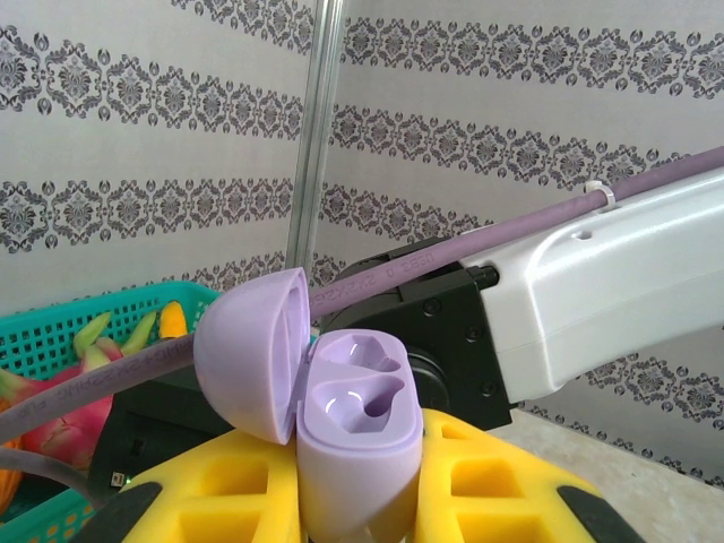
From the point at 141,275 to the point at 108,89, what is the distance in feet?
0.732

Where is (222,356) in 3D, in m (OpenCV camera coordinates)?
(-0.019, 0.012, 0.066)

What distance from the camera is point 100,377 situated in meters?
0.122

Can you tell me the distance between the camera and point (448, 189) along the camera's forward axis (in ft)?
2.293

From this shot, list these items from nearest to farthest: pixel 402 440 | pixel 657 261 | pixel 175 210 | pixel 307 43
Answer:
1. pixel 402 440
2. pixel 657 261
3. pixel 175 210
4. pixel 307 43

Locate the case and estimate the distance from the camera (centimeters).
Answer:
(356,454), 6.2 centimeters

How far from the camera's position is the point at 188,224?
24.27 inches

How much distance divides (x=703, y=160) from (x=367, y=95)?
24.71 inches

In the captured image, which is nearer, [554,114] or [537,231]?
[537,231]

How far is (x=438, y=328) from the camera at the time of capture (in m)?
0.147

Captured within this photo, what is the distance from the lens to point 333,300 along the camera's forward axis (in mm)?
149

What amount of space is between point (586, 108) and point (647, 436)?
46.6 cm

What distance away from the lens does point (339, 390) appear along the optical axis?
0.075 meters

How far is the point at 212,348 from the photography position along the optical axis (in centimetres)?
6.7

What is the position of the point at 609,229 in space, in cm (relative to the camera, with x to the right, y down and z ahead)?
(8.8, -1.6, 15.3)

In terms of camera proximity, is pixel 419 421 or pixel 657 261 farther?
pixel 657 261

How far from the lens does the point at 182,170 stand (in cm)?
58.2

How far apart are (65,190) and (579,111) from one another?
0.632 meters
